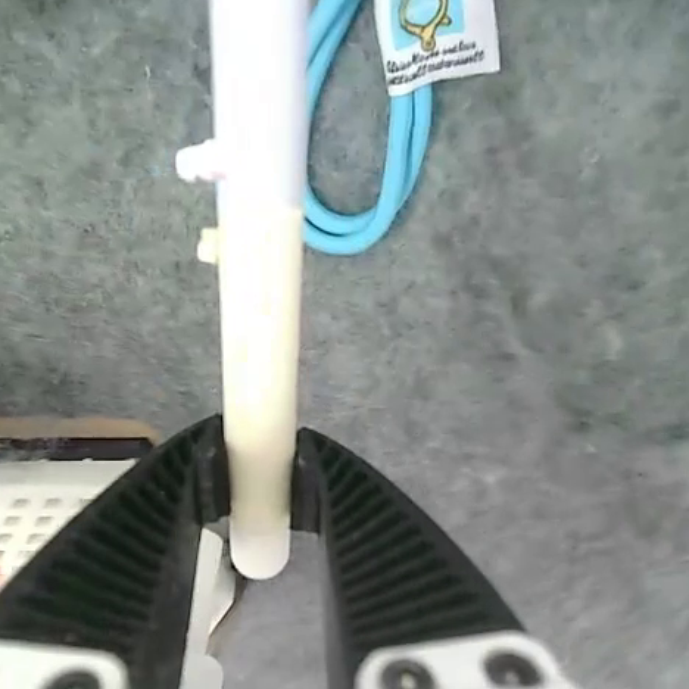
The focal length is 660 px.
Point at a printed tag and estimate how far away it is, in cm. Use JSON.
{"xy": [436, 30], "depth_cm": 17.4}
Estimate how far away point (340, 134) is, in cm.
18.7
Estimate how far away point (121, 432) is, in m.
0.23
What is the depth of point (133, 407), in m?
0.23
